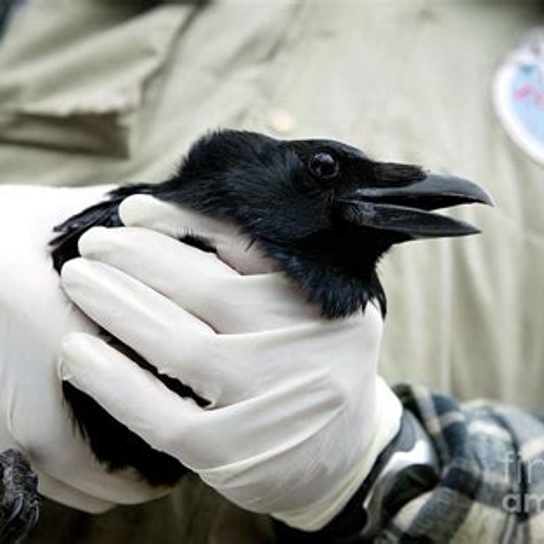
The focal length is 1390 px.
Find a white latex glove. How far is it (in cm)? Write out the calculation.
Pixel: (231, 362)
Opposite edges: (82, 245), (366, 473)
Apparent size = sqrt((366 - 82)^2 + (473 - 245)^2) = 364 px
Actual size: about 12.7 cm
Distance = focal length * actual size / apparent size = 1390 * 12.7 / 364 = 48.5 cm
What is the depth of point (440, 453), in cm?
54.4
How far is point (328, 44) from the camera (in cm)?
68.2
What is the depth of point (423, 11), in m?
0.70
